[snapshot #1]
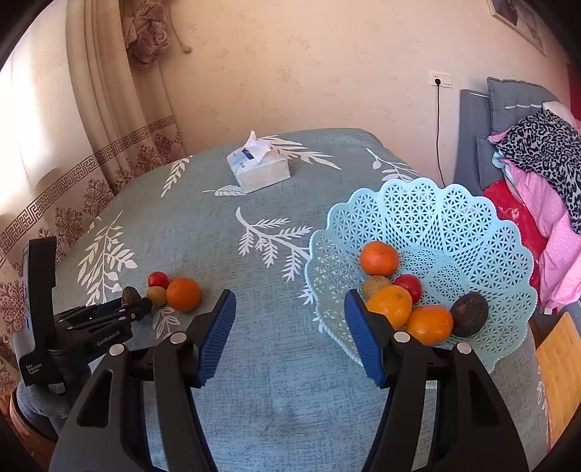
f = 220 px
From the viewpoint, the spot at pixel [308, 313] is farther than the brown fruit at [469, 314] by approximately 77 mm.
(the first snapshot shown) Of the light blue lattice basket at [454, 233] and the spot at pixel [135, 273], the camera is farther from the spot at pixel [135, 273].
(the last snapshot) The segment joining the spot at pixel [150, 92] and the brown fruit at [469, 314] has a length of 1352 mm.
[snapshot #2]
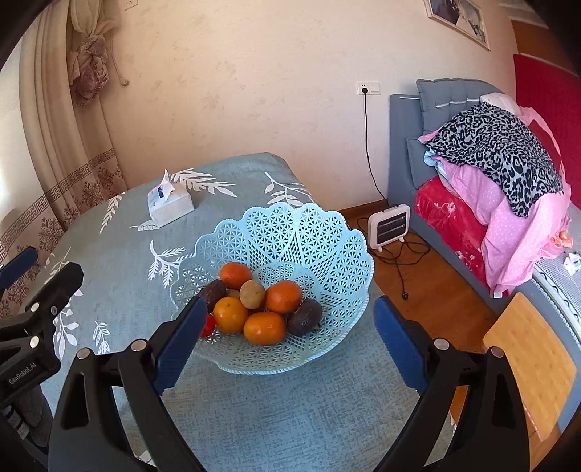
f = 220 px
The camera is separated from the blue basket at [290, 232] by 296 mm.
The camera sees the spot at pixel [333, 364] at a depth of 178 mm.
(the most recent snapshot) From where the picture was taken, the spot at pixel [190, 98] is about 912 mm away.
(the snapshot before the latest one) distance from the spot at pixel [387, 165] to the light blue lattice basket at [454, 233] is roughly 222 mm
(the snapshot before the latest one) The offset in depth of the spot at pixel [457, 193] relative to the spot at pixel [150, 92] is -608 mm.
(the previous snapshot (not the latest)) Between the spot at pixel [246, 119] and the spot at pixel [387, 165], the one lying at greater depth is the spot at pixel [246, 119].
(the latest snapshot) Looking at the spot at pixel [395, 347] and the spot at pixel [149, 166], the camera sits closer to the spot at pixel [395, 347].
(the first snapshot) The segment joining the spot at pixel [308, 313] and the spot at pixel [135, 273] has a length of 268 mm.
